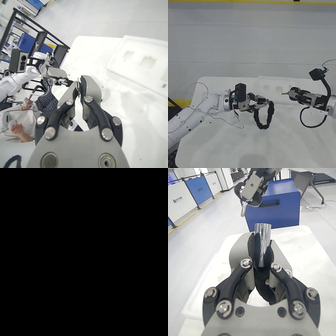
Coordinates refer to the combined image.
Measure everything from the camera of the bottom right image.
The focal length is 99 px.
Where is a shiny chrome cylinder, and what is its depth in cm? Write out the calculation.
Pixel: (263, 239)
Endpoints: (263, 223), (263, 266)
Size in the image = 266 - 223 = 43 px
Real size ≈ 5.1 cm
Depth = focal length · real size / size in the image = 99 · 5.1 / 43 = 11.7 cm
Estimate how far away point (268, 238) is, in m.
0.117
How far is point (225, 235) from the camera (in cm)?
194.4
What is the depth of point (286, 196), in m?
0.625
